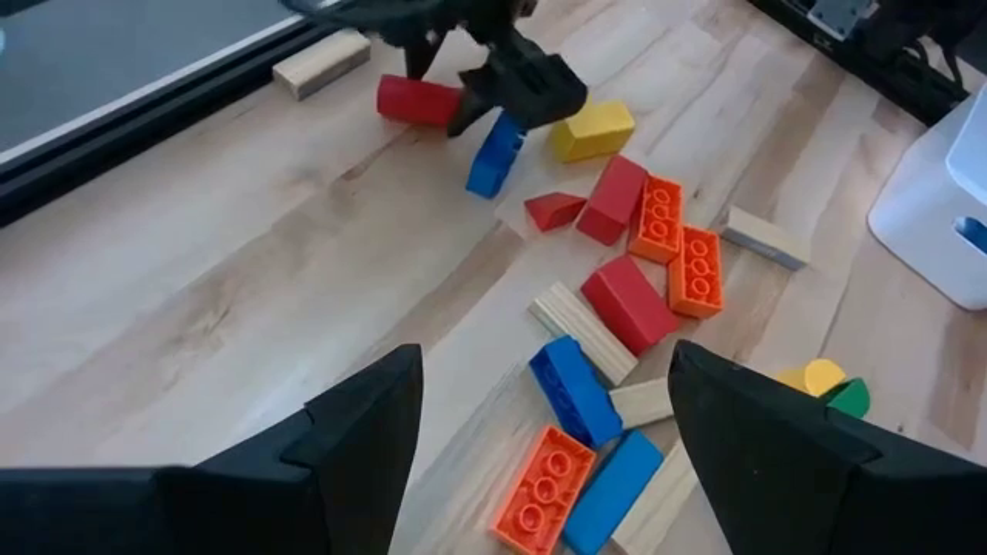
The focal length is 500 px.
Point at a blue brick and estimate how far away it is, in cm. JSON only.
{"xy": [628, 469], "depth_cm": 29.1}
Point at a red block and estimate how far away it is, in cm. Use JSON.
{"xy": [622, 295], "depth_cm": 32.7}
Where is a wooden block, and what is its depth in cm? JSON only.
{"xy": [324, 62], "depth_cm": 37.2}
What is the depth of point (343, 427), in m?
0.068
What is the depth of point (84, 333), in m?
0.269
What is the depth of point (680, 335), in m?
0.360
